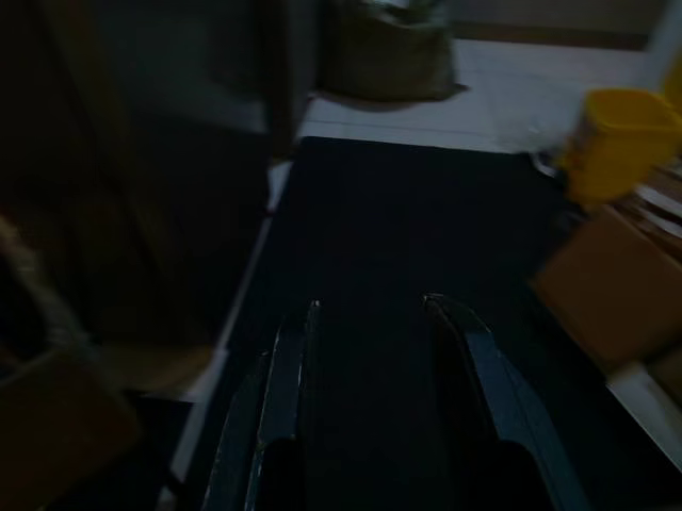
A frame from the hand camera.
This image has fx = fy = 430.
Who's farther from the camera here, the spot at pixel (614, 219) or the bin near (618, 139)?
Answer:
Of the spot at pixel (614, 219) and the bin near (618, 139), the camera is farther from the bin near (618, 139).
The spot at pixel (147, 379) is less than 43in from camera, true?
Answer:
yes
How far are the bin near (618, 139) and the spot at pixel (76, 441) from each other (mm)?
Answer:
The bin near (618, 139) and the spot at pixel (76, 441) sit about 1199mm from each other.
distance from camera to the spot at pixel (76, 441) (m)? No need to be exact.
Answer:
The spot at pixel (76, 441) lies at roughly 0.38m from the camera.
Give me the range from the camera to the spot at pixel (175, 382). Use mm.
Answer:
In this image, the depth of the spot at pixel (175, 382) is roughly 848mm.
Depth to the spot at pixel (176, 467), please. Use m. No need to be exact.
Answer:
The spot at pixel (176, 467) sits 0.75m from the camera.
